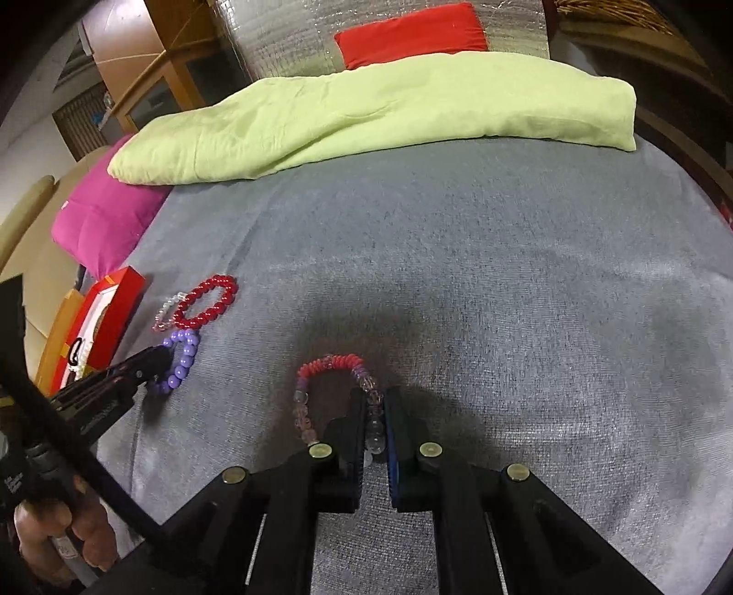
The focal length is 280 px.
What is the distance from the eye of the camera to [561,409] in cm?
10.0

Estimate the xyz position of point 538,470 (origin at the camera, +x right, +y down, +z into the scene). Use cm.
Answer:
(6.9, 6.1, 9.0)

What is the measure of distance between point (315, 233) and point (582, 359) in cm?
20.2

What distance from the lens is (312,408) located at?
133 millimetres

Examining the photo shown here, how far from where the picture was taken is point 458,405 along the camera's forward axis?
115 mm

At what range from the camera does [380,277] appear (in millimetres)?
169

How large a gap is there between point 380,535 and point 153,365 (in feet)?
0.622

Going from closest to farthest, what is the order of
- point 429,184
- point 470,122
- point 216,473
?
1. point 216,473
2. point 429,184
3. point 470,122

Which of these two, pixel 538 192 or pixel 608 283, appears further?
pixel 538 192

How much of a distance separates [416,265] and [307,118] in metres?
0.279

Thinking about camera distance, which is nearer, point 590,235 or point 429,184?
point 590,235

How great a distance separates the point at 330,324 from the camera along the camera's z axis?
0.158 meters

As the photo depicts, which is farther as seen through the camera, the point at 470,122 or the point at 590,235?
the point at 470,122

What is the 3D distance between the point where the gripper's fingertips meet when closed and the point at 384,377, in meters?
0.012

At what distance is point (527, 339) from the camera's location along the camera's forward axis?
0.123m

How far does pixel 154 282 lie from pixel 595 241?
447 mm

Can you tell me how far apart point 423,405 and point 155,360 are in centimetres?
19.3

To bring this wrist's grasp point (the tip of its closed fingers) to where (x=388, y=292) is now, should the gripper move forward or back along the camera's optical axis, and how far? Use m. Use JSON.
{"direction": "forward", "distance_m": 0.031}

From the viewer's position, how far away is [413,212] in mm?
198

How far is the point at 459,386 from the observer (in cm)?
12.0

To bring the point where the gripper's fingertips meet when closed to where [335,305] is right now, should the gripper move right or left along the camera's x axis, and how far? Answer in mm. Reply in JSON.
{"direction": "left", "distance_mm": 23}

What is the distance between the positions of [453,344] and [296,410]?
0.276 ft

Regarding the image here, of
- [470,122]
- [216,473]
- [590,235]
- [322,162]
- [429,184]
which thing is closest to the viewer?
[216,473]

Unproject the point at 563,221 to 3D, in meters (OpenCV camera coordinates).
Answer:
(0.138, -0.073, 0.159)

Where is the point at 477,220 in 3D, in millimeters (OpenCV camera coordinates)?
(73, -71, 177)

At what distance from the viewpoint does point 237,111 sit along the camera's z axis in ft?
1.109

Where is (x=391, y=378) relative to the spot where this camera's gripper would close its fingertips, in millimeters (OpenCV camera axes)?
(9, -10, 2)
